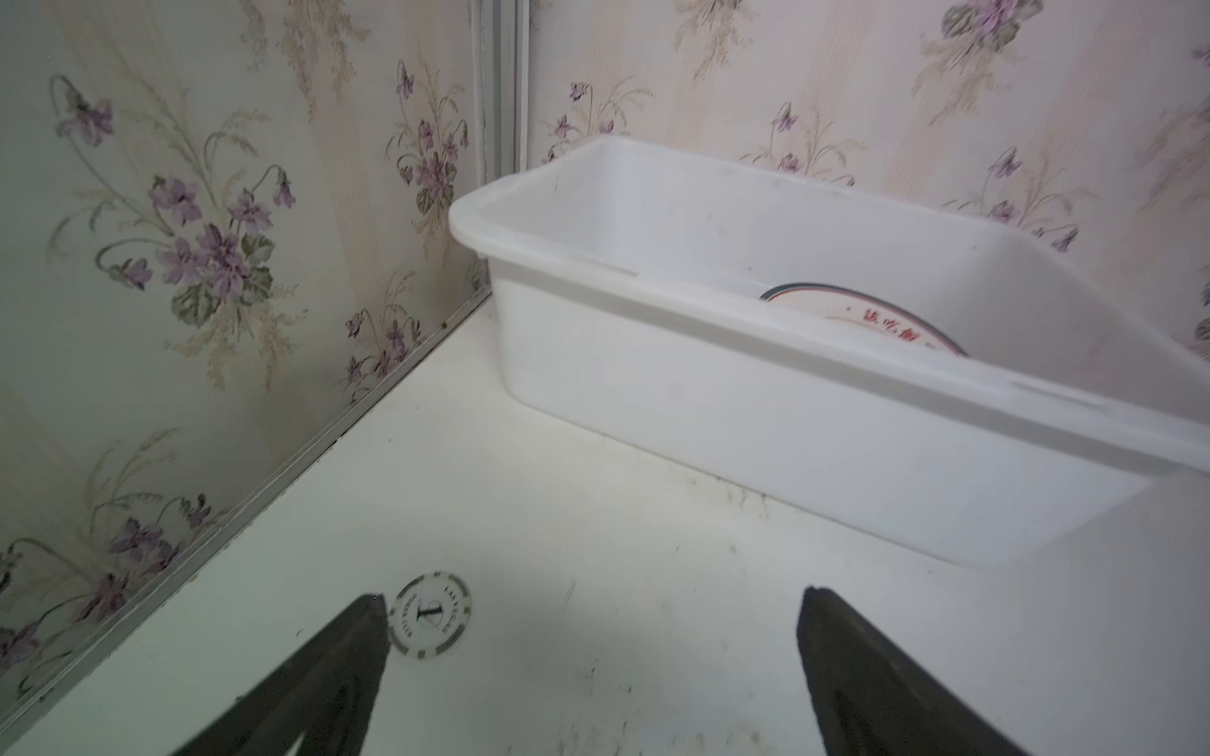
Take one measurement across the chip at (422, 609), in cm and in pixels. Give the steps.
Physical size ≈ 4.0 cm
Edges: (401, 592), (459, 638)
Apparent size = √((459 − 401)² + (638 − 592)²) = 74 px
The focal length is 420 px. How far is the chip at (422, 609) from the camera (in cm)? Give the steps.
Distance from the camera = focal length × physical size ÷ apparent size = 420 × 4.0 ÷ 74 = 22.7 cm
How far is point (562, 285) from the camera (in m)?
0.241
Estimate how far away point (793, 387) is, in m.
0.222
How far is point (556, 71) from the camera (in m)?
0.487
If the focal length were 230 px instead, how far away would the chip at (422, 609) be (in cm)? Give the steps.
Distance from the camera = focal length × physical size ÷ apparent size = 230 × 4.0 ÷ 74 = 12.4 cm
